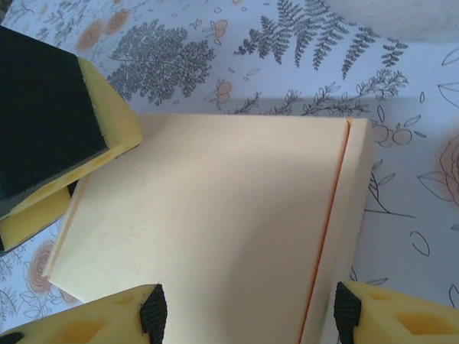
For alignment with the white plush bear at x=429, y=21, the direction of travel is right.
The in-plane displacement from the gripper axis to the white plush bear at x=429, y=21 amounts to 9.2 centimetres to the right and 8.3 centimetres up.
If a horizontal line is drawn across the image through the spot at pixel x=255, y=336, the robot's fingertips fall above it.
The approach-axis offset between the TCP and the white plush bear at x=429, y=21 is 10.0 centimetres.
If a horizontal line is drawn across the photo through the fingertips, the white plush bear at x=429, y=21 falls above it.
